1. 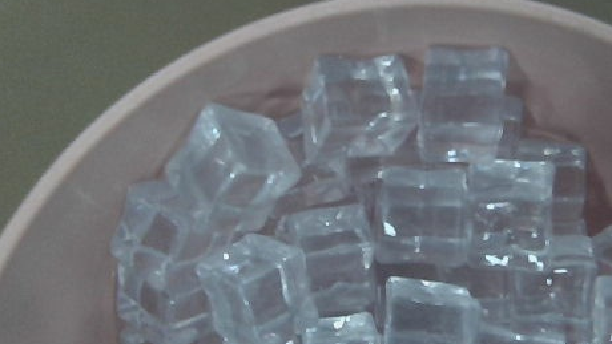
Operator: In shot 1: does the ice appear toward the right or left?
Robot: right
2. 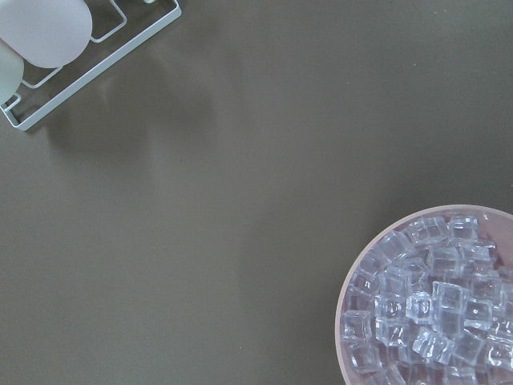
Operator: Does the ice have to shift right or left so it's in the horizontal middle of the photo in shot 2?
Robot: left
